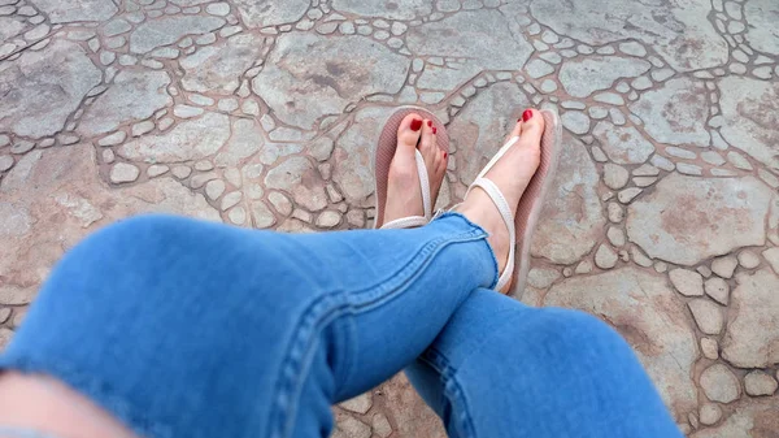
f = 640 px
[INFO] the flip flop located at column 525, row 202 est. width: 94 millimetres
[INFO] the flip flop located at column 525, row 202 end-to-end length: 230 millimetres
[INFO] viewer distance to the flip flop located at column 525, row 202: 803 millimetres
